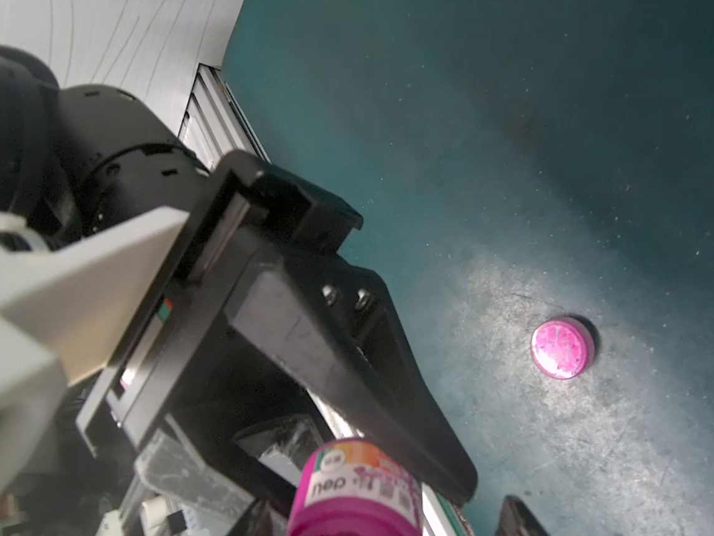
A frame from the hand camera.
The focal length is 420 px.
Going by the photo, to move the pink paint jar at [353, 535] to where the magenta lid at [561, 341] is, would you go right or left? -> right
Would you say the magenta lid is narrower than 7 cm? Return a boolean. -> true
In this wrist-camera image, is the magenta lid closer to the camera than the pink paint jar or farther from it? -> farther
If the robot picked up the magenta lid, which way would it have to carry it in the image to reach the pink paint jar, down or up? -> down
